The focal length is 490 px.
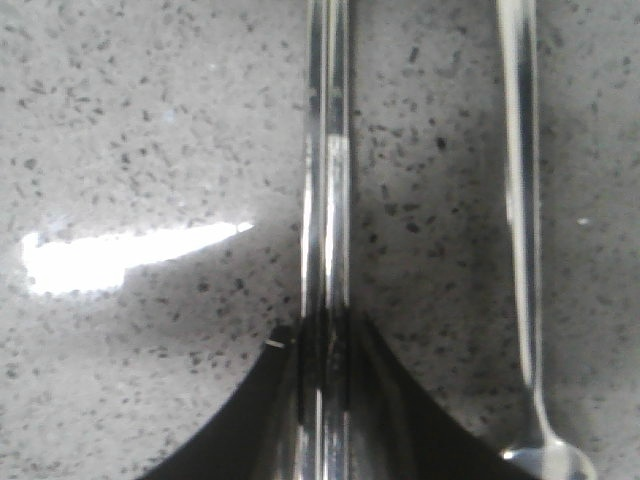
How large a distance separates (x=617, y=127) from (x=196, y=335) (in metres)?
0.111

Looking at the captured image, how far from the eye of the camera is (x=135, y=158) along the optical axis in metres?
0.113

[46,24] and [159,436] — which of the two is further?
[159,436]

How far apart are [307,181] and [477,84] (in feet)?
0.143

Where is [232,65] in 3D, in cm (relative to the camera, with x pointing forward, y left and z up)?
(10.9, 1.9, 3.6)

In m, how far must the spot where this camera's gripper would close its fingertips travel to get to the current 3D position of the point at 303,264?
0.024

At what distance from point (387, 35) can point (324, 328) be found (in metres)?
0.069

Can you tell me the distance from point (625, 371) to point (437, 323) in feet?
0.165

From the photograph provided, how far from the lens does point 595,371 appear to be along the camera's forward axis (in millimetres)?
126

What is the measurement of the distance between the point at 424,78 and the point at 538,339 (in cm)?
7.0

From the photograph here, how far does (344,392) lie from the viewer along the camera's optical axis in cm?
12.4

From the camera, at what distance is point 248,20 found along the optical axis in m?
0.107

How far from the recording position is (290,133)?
112 millimetres

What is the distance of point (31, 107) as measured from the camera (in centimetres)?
11.1

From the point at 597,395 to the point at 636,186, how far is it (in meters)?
0.054

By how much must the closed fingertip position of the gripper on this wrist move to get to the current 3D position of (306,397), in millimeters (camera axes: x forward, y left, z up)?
(8, 6, -11)

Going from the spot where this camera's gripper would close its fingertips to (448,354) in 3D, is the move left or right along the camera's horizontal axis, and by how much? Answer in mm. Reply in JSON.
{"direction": "right", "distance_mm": 30}

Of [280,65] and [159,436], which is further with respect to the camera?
[159,436]

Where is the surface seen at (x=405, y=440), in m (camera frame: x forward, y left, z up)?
(0.069, -0.012, -0.030)

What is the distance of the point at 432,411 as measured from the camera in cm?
7.7

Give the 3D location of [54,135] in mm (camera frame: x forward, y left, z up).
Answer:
(112, 59, 21)

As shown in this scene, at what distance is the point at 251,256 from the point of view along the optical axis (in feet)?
0.390

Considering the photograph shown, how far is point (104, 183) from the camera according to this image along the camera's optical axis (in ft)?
0.376

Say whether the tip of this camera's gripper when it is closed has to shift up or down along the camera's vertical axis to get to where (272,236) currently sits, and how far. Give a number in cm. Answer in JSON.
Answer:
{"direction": "up", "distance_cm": 3.0}
